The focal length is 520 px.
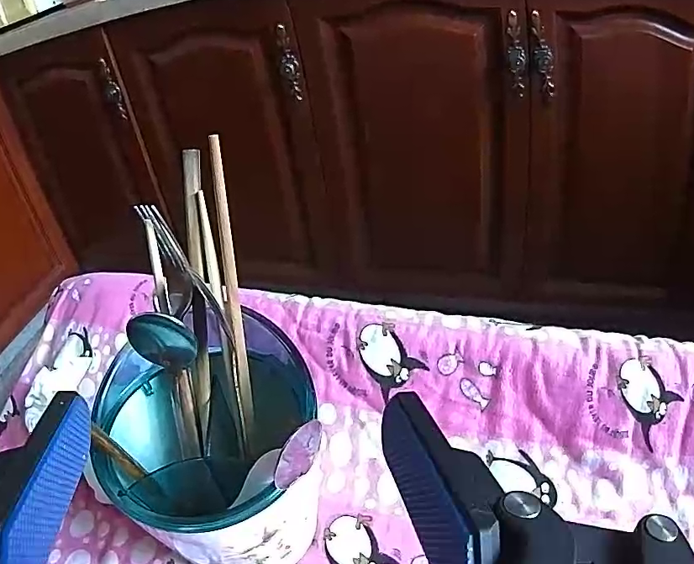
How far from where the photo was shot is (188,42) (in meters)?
0.876

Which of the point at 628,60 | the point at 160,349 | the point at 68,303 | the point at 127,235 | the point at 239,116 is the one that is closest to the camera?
the point at 160,349

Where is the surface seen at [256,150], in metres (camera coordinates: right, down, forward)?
(-0.176, -0.264, 1.010)

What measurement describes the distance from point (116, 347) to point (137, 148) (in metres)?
0.788

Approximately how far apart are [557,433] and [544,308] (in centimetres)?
81.9

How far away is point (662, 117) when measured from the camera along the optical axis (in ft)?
2.493

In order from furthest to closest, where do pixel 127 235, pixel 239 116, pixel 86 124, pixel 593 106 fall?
pixel 127 235 > pixel 86 124 > pixel 239 116 > pixel 593 106

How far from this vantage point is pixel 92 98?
39.18 inches

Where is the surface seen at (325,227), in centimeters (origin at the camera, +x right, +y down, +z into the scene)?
(-4.4, -11.5, 109.9)

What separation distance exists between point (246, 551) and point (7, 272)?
1217 mm

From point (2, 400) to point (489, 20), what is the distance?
137.4 cm

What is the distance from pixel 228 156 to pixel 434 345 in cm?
79.8

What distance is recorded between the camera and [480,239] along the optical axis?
3.351ft

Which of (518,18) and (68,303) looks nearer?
(68,303)

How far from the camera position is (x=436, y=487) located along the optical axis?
92 millimetres

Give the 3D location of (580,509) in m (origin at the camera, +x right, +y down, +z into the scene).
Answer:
(0.162, 0.147, 0.296)

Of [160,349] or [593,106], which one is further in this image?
[593,106]

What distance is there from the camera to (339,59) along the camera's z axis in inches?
33.43

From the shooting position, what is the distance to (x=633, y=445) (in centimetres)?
30.7

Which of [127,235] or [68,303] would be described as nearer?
[68,303]

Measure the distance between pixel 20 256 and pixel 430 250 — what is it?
3.371 ft

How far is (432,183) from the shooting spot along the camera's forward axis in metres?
0.971

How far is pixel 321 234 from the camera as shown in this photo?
111.3 centimetres
